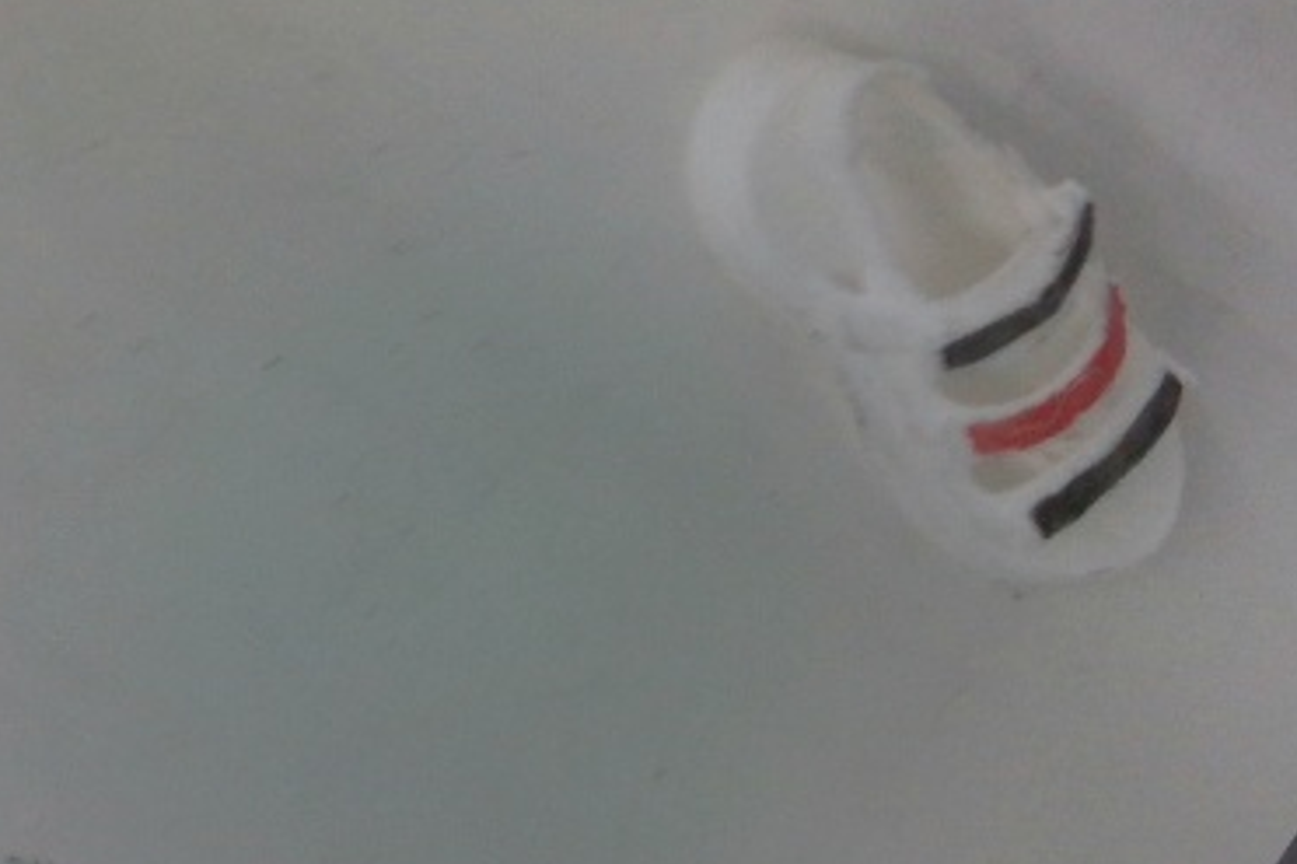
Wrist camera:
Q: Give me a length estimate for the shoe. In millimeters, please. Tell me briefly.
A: Estimated 129mm.
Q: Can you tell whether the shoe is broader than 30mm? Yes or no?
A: yes
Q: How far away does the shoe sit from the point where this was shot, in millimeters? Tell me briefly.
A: Approximately 275mm.
